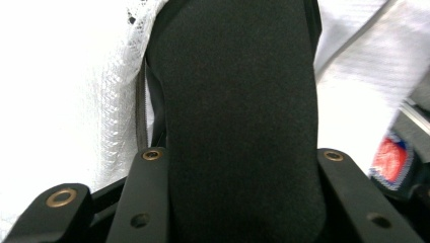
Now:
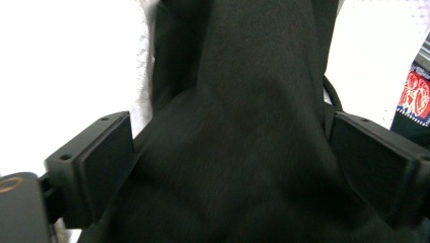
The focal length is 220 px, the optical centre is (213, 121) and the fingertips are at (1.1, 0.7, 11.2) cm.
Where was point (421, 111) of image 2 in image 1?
[391, 175]
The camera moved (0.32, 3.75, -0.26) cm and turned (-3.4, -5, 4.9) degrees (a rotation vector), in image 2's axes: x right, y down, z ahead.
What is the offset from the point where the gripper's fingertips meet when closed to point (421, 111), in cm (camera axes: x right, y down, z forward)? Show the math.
Same point in image 1: (391, 175)
Lens distortion: small
Corrected for the turn = (391, 175) rotated by (3.4, 5, -4.9) degrees = (427, 148)
Disparity in y = 148 - 111 = 37 px
Pixels from centre = 148 - 121 = 27 px
Depth = (focal length * move down - pixels from centre * move ahead) / disparity = (220 * 3.75 - 27 * (-0.26)) / 37 = (825 - (-7.02)) / 37 = 832.02 / 37 = 22.5 cm
Right of the camera: about 21.4 cm
Down from the camera: about -0.9 cm
From the fingertips = (right, down, depth) - fingertips = (21.4, -0.9, 22.5) - (1.1, 0.7, 11.2) = (20.3, -1.6, 11.3) cm
Is that point where the fingertips would close? no
